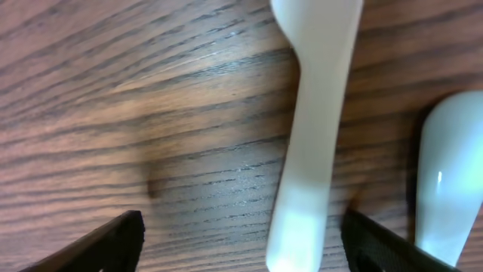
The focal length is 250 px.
lateral/vertical alignment correction for the white plastic utensil at [318, 22]
Round it. Answer in a sentence. Shift 2 centimetres right and 7 centimetres up.
